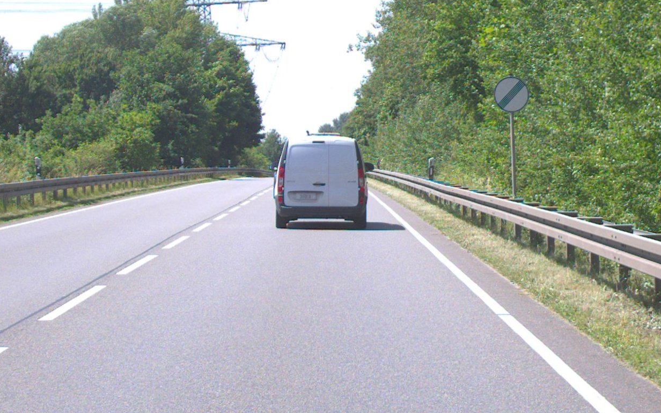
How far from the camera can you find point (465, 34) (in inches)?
2875

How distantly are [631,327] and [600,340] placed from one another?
633mm

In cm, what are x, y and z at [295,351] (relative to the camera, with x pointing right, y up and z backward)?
(-26, -106, -1364)

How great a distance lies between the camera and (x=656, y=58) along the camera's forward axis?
25.1 metres

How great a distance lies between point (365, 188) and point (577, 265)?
11.6 meters

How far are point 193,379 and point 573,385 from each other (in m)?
2.46

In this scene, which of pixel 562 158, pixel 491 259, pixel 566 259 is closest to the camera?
pixel 566 259

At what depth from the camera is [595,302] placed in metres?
17.4

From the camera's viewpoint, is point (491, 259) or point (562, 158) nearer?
point (491, 259)

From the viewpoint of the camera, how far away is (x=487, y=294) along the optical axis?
18966mm

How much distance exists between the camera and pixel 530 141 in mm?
41302

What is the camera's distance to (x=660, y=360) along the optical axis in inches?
510

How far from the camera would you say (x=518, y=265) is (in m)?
23.1

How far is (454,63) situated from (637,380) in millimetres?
60953

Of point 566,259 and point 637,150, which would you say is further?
point 637,150

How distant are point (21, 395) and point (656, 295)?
739 centimetres

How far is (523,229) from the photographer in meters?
28.6

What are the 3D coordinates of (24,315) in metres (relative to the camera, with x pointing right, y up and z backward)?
(-2.70, -0.96, -16.26)

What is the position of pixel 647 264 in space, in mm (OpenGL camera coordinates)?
(2708, -489, -15688)

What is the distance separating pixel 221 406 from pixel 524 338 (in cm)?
462

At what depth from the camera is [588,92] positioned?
33440 mm

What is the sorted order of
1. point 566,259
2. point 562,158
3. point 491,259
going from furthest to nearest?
point 562,158, point 491,259, point 566,259
